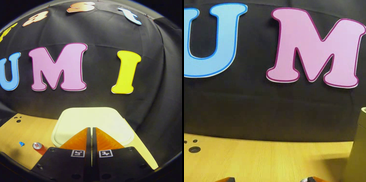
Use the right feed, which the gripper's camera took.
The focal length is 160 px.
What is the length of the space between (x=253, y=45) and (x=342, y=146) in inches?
25.55

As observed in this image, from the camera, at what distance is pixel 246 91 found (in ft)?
1.856

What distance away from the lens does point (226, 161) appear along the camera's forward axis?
1.622ft

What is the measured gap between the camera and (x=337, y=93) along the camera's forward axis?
57.1 cm

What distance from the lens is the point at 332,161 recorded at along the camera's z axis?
1.762ft

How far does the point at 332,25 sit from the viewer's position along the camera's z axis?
0.492 metres

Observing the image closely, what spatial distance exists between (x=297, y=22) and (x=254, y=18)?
0.147 meters

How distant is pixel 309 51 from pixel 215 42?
32.9 cm

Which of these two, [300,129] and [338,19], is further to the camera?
[300,129]

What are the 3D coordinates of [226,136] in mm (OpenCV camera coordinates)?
(-223, 230, 646)

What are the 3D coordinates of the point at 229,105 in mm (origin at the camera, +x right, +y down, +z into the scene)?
(-179, 63, 585)

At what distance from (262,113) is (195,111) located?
0.286 metres

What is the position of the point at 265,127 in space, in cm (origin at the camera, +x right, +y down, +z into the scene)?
(-3.9, 17.3, 62.9)

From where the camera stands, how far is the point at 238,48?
1.673ft

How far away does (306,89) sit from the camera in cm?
56.9

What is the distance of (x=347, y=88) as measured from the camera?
557 millimetres

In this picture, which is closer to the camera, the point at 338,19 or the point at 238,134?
the point at 338,19

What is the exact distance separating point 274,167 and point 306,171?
118mm

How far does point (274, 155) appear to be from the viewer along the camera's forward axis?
568mm

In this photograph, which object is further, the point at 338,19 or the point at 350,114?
the point at 350,114

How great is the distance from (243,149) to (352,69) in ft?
1.899
